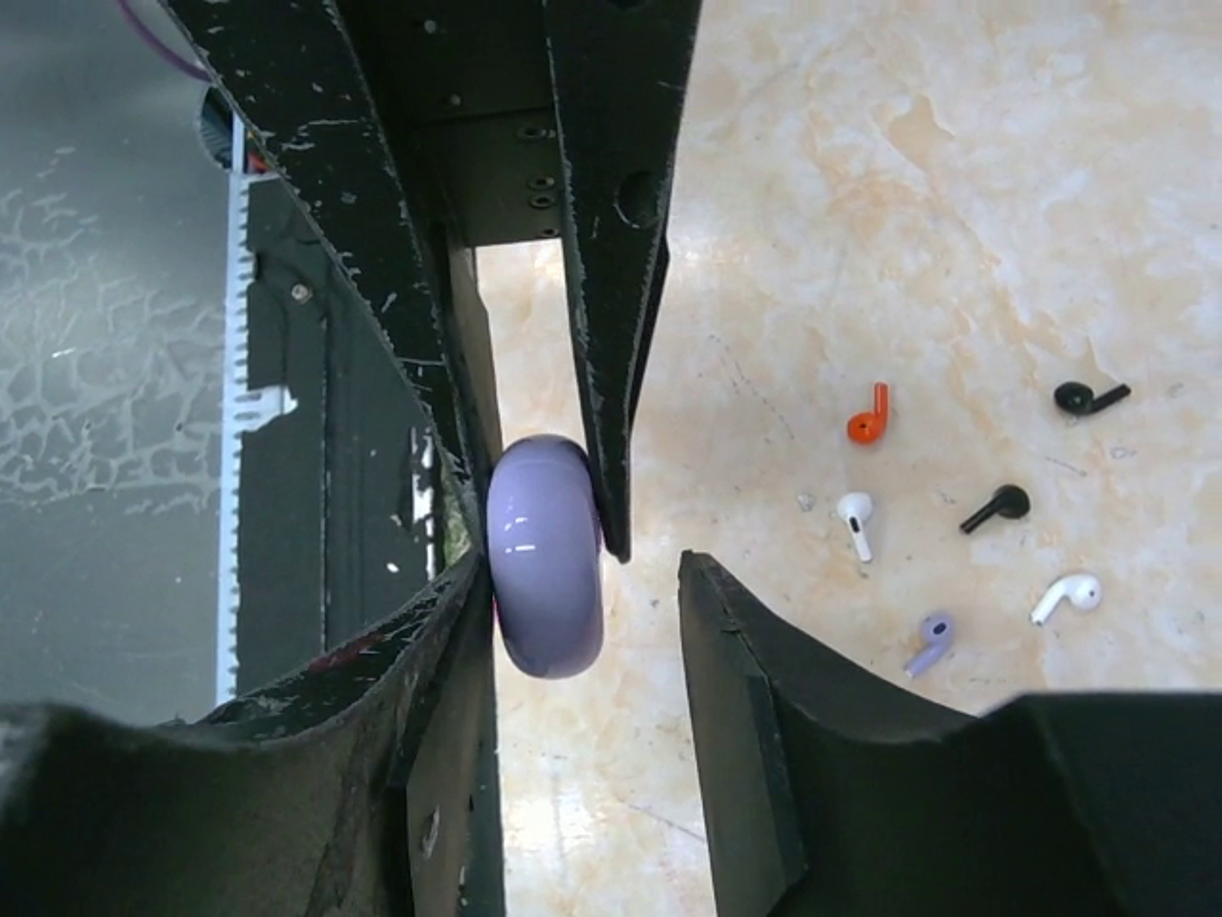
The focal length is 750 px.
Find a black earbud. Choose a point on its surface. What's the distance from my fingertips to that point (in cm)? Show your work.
Where the fingertips would meet: at (592, 566), depth ≈ 14.9 cm
Black earbud: at (1075, 400), depth ≈ 34.4 cm
Ahead = object depth - fingertip depth = 34.4 - 14.9 = 19.5 cm
Right of the fingertips ≈ 22.0 cm
Down from the fingertips ≈ -5.0 cm
Total distance = √(ahead² + right² + down²) = √(19.5² + 22.0² + (-5.0)²) = 29.8 cm
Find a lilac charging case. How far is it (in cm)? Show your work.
Pixel: (545, 539)
Opposite edges: (541, 436), (547, 676)
Size in pixels = √((547 - 541)² + (676 - 436)²) = 240 px
True size ≈ 4.7 cm
Distance from the camera = focal length × true size / size in pixels = 750 × 4.7 / 240 = 14.7 cm
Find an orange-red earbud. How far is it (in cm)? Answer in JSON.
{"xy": [867, 428], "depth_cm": 35.7}
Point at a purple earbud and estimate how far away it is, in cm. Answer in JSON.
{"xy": [936, 629], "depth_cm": 34.1}
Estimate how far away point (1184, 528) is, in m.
0.335
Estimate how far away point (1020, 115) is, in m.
0.377
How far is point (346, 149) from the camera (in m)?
0.109
